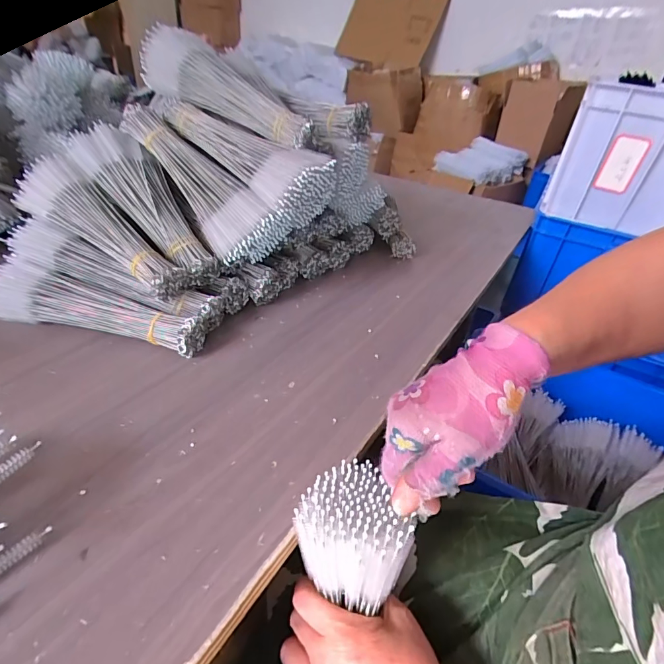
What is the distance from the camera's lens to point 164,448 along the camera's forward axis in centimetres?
34.9

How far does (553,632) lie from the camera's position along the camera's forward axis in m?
0.263

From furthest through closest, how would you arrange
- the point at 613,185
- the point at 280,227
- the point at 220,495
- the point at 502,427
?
1. the point at 613,185
2. the point at 280,227
3. the point at 220,495
4. the point at 502,427

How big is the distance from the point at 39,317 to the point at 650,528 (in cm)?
55.1

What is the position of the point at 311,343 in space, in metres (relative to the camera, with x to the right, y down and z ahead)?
(-0.025, 0.014, 0.489)

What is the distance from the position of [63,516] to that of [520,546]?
1.209 feet

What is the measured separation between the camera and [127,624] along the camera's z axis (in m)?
0.243

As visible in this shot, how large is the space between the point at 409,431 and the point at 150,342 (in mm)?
312

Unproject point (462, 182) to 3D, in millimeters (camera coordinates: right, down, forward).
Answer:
(718, -824, 2244)

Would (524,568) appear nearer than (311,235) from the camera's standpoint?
Yes

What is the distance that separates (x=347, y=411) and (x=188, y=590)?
196 mm

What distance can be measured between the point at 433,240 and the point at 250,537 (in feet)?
2.589

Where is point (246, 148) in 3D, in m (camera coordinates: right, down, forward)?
(-0.108, -0.232, 0.516)

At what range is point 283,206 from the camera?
47.0cm

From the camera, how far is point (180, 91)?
54.2cm

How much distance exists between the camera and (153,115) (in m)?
0.523

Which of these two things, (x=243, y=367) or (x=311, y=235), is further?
(x=311, y=235)

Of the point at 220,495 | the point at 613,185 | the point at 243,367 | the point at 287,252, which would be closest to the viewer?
the point at 220,495

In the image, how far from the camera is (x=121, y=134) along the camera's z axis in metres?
0.524

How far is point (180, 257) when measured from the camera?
47.2cm

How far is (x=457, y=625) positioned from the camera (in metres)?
0.337

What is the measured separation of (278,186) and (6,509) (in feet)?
1.249

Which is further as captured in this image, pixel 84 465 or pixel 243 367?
pixel 243 367
